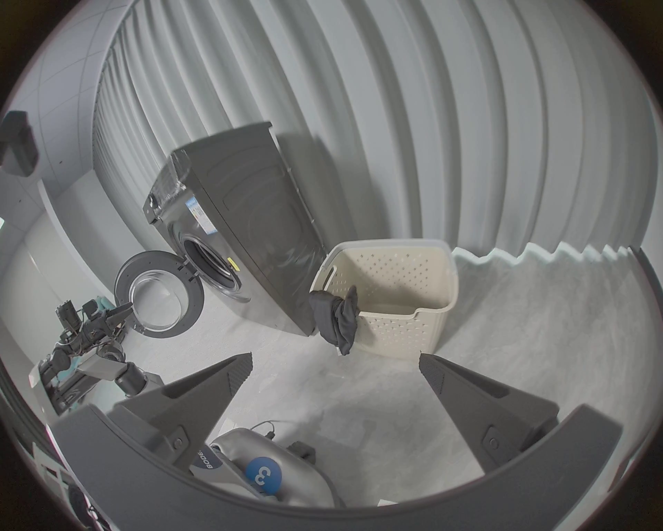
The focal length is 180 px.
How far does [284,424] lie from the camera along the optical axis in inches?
20.94

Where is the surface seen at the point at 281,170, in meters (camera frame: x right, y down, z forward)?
(-0.195, -0.360, 0.624)

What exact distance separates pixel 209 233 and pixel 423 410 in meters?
0.85

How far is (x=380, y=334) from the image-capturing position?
1.675 ft

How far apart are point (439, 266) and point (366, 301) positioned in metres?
0.39

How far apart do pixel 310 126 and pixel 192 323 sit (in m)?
1.14

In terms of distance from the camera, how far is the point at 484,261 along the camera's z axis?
0.75 meters

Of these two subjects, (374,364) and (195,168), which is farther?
(374,364)

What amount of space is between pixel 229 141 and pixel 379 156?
1.869 feet

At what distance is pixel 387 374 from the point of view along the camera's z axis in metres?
0.57

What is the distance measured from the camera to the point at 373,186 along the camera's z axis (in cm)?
80.8

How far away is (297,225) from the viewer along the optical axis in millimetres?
715

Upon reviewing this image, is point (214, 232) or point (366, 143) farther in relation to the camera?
point (366, 143)

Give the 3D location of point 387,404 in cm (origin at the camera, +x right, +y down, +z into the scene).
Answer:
(18.4, 46.9, 49.3)

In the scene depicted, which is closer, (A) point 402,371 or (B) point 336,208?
(A) point 402,371

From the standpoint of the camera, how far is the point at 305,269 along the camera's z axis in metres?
0.77

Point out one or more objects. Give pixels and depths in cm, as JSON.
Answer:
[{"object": "cream laundry basket", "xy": [435, 277], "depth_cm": 55.0}, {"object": "dark grey garment", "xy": [336, 318], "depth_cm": 45.5}, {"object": "grey washing machine", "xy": [256, 208], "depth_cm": 53.1}]

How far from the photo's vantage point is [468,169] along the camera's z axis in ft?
1.83
